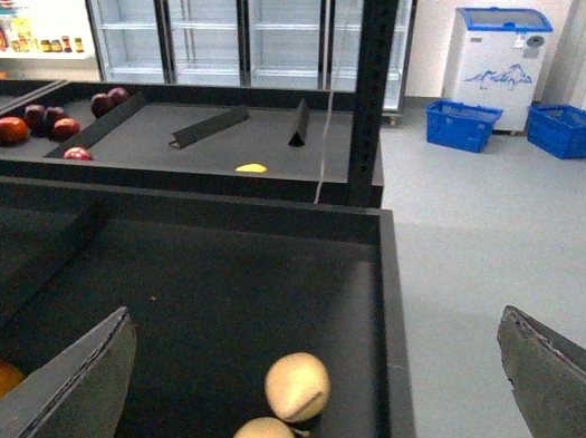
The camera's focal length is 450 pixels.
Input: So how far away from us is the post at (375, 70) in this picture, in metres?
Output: Approximately 0.75 metres.
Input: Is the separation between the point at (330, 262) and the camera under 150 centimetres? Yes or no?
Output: Yes
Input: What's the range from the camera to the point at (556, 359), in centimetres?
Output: It's 8 centimetres away.
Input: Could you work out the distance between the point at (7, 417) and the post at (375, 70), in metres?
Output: 0.76 metres
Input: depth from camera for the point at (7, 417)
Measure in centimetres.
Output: The point at (7, 417) sits about 7 centimetres away.
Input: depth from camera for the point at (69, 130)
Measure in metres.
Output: Depth: 1.33 metres.
